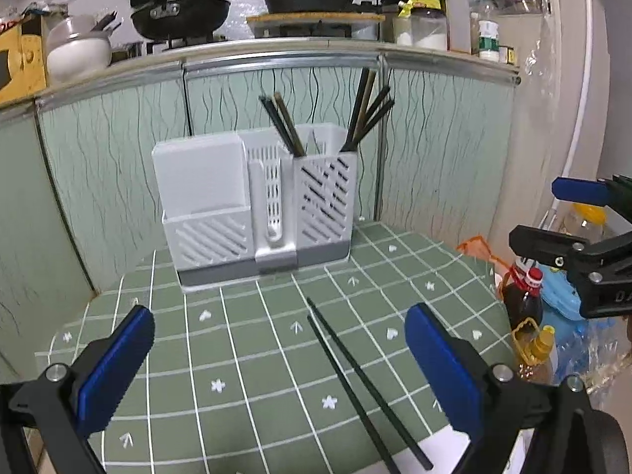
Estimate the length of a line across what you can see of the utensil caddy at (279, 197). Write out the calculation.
True span ≈ 23.8 cm
Endpoints: (162, 220), (356, 182)
Apparent span = √((356 - 162)² + (220 - 182)²) = 198 px
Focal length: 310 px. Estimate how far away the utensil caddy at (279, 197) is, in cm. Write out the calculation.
Depth = focal length × true span / apparent span = 310 × 23.8 / 198 = 37.3 cm
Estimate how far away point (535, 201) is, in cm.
61.6
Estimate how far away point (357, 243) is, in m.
0.47
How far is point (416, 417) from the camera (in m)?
0.22
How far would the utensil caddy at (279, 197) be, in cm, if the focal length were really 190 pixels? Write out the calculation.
Depth = focal length × true span / apparent span = 190 × 23.8 / 198 = 22.8 cm
